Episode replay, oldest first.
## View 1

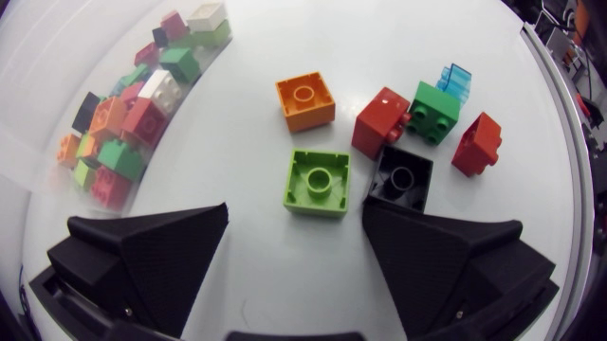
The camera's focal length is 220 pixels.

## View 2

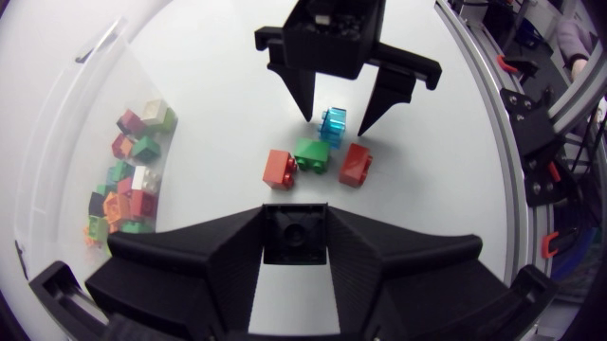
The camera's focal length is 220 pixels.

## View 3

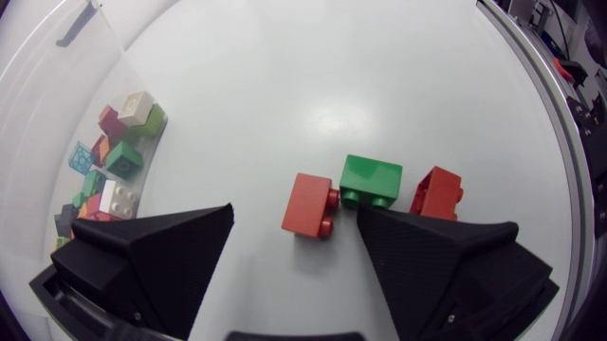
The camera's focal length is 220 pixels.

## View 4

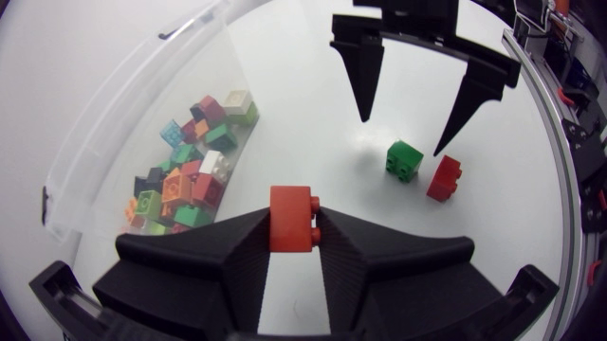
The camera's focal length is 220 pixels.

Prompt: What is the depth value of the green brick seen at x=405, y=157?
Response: 17.7 cm.

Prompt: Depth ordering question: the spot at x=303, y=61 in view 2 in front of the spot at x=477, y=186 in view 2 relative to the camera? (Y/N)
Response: Y.

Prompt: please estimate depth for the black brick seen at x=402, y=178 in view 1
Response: 10.7 cm.

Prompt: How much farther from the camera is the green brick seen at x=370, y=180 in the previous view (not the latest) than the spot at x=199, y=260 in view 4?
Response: 6.2 cm.

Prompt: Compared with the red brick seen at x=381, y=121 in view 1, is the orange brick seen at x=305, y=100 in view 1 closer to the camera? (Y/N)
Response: N.

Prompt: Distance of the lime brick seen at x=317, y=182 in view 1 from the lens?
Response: 11.8 cm.

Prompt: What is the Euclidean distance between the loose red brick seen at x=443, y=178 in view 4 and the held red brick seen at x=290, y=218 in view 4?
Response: 14.2 cm.

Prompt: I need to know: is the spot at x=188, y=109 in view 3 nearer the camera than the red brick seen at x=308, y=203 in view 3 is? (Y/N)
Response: N.

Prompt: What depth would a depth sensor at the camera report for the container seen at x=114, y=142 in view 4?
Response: 10.7 cm.

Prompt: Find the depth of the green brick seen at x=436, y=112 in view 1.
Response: 10.6 cm.

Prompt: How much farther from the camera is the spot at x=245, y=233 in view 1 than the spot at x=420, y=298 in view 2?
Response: 8.7 cm.

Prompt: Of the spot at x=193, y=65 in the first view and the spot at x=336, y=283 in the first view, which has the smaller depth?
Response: The spot at x=336, y=283 in the first view.

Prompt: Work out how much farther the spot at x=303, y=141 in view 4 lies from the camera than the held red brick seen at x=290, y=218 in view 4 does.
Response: 16.1 cm.

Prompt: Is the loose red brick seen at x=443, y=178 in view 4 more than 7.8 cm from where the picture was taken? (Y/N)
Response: Y.

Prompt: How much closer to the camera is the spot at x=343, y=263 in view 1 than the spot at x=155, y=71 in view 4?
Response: 2.1 cm.

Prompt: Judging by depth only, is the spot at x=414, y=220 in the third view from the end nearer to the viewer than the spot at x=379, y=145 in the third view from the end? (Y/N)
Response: Y.

